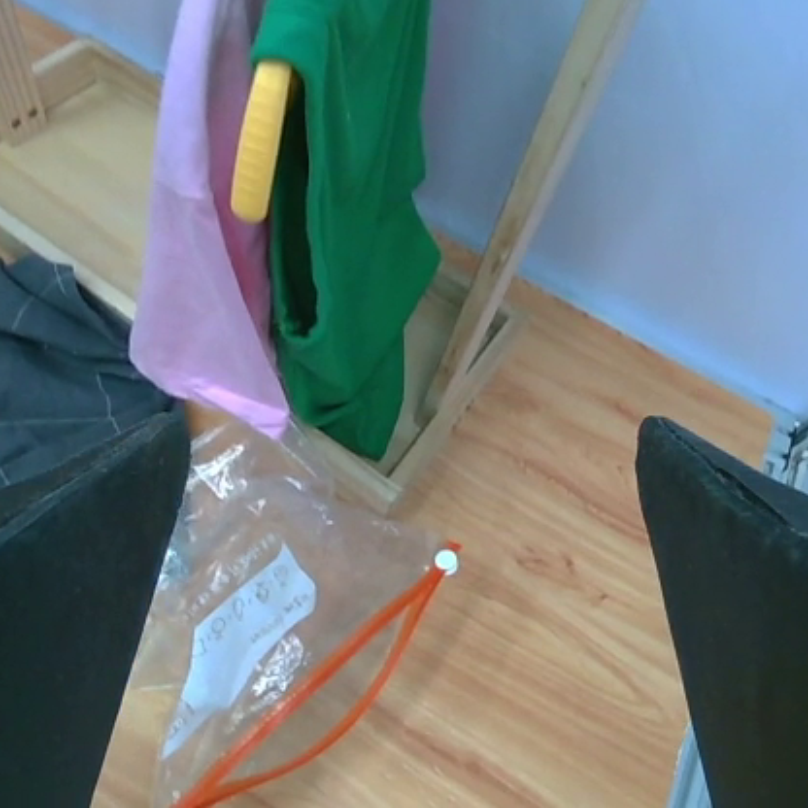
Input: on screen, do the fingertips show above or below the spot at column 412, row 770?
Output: In the image, the fingertips are above the spot at column 412, row 770.
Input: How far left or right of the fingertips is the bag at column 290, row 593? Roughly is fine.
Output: Something like 92 millimetres to the left.
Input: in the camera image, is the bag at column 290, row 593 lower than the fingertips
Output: Yes.
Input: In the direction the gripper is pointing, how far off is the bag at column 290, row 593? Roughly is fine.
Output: Approximately 107 millimetres.
